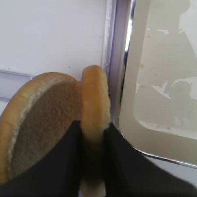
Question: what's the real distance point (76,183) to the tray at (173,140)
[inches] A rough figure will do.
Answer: Around 5 in

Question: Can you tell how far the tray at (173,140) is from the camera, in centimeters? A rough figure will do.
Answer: Around 18 cm

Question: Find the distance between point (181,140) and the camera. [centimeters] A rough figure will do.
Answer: Around 18 cm

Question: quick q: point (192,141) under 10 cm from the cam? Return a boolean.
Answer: False

